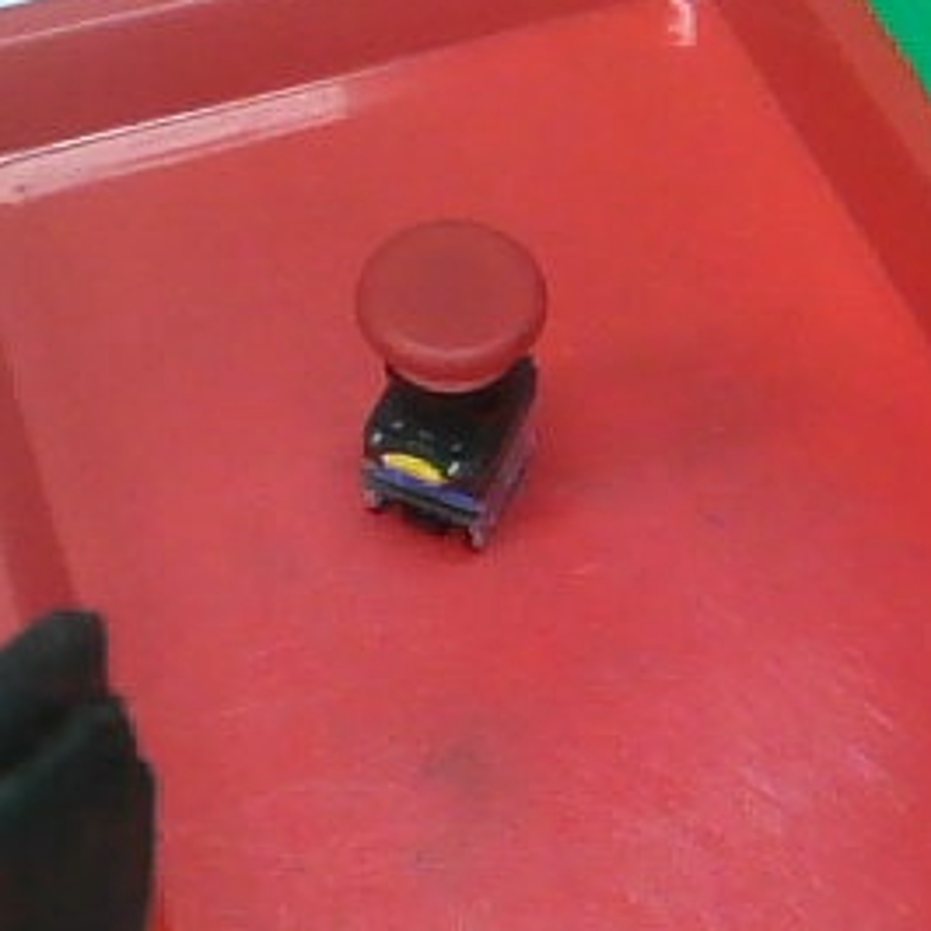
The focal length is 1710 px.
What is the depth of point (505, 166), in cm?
46.1
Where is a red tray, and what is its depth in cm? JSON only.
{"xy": [593, 925], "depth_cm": 34.6}
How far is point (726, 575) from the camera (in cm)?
39.4
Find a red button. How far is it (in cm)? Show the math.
Pixel: (453, 302)
Edge pixels: (358, 306), (544, 306)
Size in pixels = 544 - 358 = 186 px
Real size: about 3.7 cm
Depth = focal length * real size / size in pixels = 1710 * 3.7 / 186 = 34.0 cm
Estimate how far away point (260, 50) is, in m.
0.459
